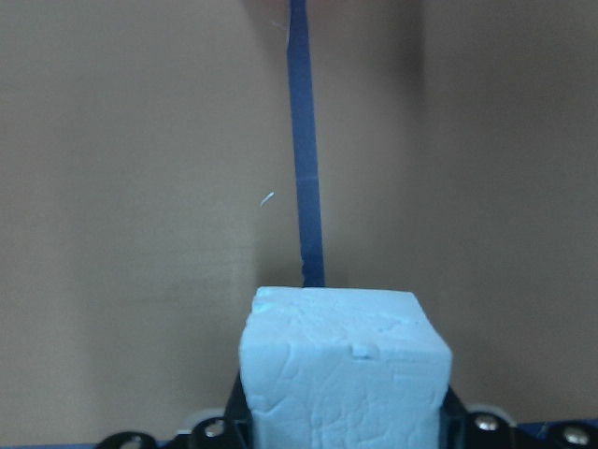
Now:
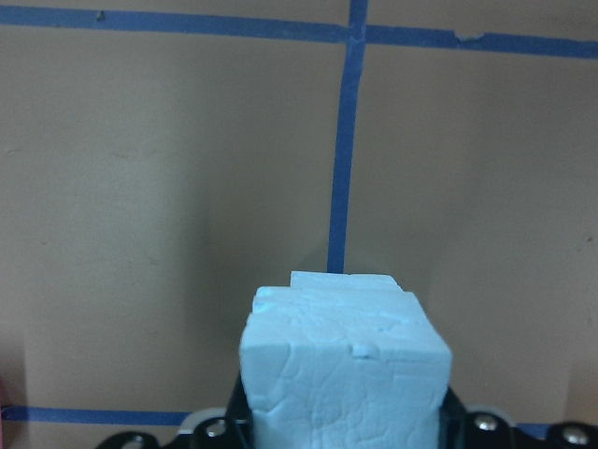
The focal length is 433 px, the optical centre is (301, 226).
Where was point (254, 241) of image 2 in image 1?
out of view
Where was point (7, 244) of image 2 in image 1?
out of view
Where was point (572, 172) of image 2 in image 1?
out of view
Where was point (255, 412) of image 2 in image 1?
moved
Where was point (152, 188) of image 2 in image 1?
out of view
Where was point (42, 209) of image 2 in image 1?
out of view
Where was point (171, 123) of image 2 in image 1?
out of view
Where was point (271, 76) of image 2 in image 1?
out of view
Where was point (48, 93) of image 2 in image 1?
out of view
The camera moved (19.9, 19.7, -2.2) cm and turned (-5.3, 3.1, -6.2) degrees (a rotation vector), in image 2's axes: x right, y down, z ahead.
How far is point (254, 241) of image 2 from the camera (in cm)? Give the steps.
Match in image 1: out of view, so can't triangulate
Depth ≈ 25.7 cm
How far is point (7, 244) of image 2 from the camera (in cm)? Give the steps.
Match in image 1: out of view, so can't triangulate
Depth ≈ 25.5 cm
